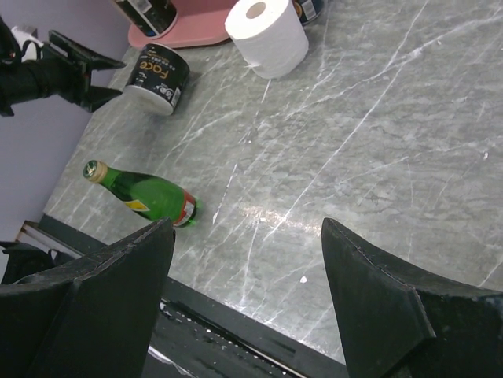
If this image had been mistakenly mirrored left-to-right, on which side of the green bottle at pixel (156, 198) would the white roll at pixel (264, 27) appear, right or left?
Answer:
left
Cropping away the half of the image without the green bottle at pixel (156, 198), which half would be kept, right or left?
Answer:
left
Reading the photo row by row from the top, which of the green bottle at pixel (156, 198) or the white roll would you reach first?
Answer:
the white roll
